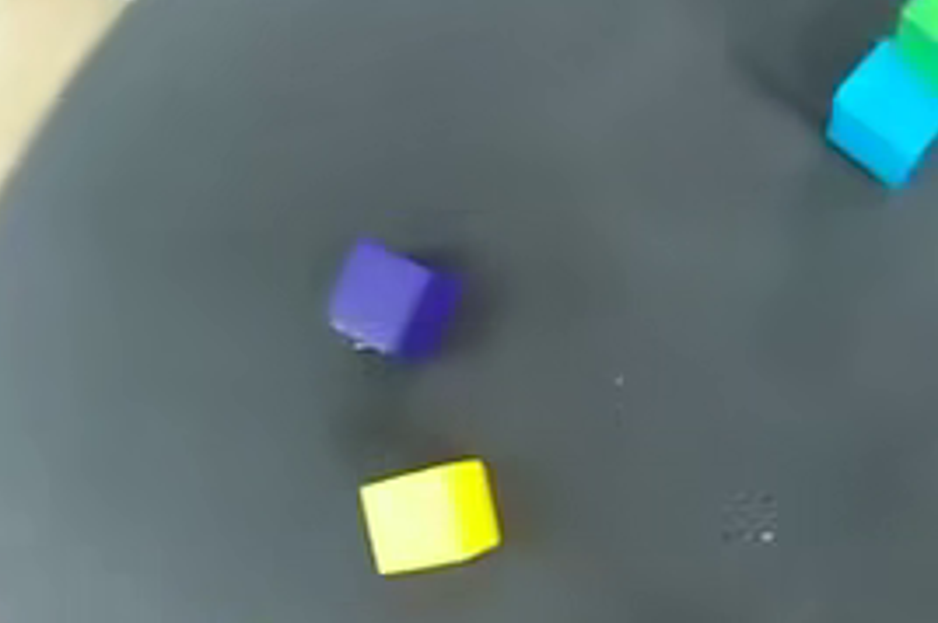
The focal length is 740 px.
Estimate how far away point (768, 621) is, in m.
0.224
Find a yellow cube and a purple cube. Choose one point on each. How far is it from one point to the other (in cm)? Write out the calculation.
Yellow cube: at (432, 516), depth: about 22.9 cm
Purple cube: at (386, 295), depth: about 23.7 cm
Offset across the image: about 7.2 cm
Depth offset = 23.7 - 22.9 = 0.8 cm
Distance = sqrt(offset across the image^2 + depth offset^2) = sqrt(7.2^2 + 0.8^2) = 7.2 cm
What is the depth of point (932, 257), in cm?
21.2
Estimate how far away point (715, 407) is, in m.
0.232
